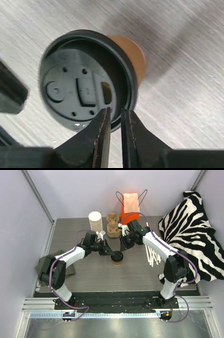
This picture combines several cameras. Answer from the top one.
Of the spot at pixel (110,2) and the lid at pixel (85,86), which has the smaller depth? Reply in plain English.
Going with the lid at pixel (85,86).
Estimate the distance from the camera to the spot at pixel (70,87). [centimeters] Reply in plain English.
Roughly 18.2 cm from the viewpoint.
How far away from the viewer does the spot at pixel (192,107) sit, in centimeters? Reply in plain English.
I'd say 25.9 cm.
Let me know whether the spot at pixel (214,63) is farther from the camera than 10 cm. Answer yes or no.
Yes.
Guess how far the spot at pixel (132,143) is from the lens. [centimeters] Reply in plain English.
Close to 8.9 cm.
